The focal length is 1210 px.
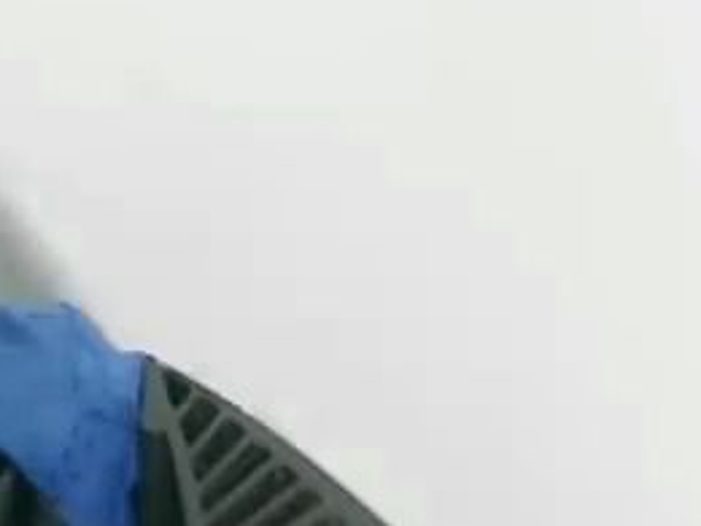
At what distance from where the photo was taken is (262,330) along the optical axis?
566mm

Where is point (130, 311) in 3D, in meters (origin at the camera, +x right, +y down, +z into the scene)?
(-0.105, 0.024, 0.578)

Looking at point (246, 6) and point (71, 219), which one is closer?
point (246, 6)

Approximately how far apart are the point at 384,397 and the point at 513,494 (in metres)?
0.073

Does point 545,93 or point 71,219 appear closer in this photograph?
point 545,93

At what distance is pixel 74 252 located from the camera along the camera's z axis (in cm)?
56.7

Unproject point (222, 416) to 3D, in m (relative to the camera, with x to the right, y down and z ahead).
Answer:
(-0.013, 0.015, 0.121)

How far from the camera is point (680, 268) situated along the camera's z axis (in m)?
0.507

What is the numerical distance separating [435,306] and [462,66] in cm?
11.0

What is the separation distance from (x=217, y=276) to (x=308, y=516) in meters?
0.454

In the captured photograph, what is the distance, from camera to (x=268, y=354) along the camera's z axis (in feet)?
1.875

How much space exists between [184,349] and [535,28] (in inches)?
8.94

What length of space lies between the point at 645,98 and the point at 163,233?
21.6cm

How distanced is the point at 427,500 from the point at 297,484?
0.488m

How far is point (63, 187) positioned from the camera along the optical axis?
553 millimetres

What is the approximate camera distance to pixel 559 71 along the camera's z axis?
0.480 m

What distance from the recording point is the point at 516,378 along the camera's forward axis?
1.792ft

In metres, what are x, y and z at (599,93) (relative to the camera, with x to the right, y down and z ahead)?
(0.095, -0.066, 0.481)

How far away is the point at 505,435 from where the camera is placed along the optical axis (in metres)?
0.561

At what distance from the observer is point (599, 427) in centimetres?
54.8
